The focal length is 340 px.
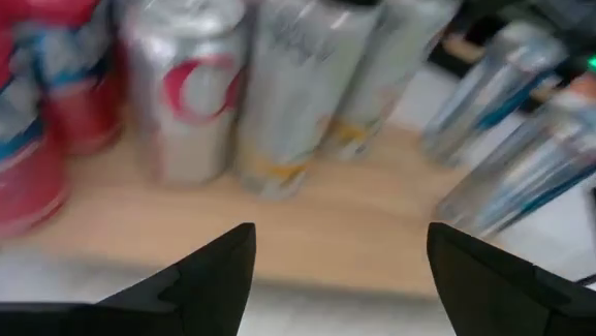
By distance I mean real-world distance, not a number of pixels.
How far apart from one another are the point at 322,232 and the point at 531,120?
0.168m

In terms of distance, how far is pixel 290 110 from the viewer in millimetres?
188

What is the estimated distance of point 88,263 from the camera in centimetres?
23.7

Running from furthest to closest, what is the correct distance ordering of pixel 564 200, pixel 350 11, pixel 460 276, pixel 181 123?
1. pixel 564 200
2. pixel 181 123
3. pixel 350 11
4. pixel 460 276

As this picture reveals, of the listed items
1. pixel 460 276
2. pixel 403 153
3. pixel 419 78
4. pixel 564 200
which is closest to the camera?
pixel 460 276

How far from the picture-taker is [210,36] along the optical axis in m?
0.166

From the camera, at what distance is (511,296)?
0.213 ft

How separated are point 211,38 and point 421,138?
24.7 cm

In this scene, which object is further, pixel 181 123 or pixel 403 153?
pixel 403 153

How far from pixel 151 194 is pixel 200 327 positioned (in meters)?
0.187

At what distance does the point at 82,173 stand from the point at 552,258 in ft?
1.516

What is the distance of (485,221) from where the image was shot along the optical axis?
0.835 ft

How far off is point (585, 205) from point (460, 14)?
397mm

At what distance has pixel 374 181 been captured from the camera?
0.299 meters

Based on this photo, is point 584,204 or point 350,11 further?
point 584,204

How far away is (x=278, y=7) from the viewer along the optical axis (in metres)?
0.154

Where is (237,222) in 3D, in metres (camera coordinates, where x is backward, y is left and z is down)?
(-0.238, 0.043, 0.039)

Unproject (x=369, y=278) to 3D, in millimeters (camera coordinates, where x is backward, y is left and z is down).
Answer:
(-237, -51, 80)

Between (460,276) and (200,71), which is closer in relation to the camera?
(460,276)

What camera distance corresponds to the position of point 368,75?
24.2 cm

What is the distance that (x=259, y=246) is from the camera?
0.757 ft

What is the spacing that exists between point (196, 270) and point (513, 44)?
28.3 cm

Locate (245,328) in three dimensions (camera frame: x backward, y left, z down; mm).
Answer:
(-237, 38, 115)
